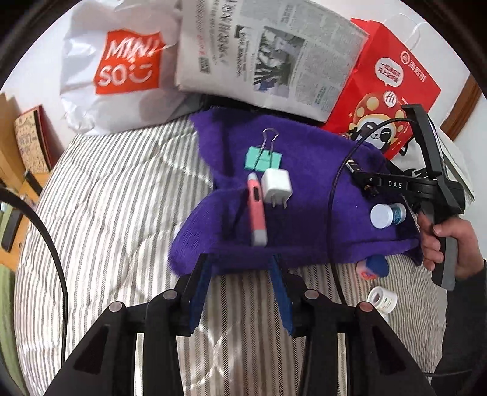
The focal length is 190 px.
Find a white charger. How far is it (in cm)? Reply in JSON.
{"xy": [276, 186], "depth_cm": 18.4}
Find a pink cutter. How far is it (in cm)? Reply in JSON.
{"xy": [257, 210], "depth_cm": 17.5}
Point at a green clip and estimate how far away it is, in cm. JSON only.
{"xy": [263, 158], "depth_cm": 21.8}
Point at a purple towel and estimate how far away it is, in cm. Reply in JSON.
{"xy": [320, 171], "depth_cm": 25.7}
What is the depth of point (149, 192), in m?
0.18
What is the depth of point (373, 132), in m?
0.27
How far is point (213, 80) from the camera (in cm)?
15.0
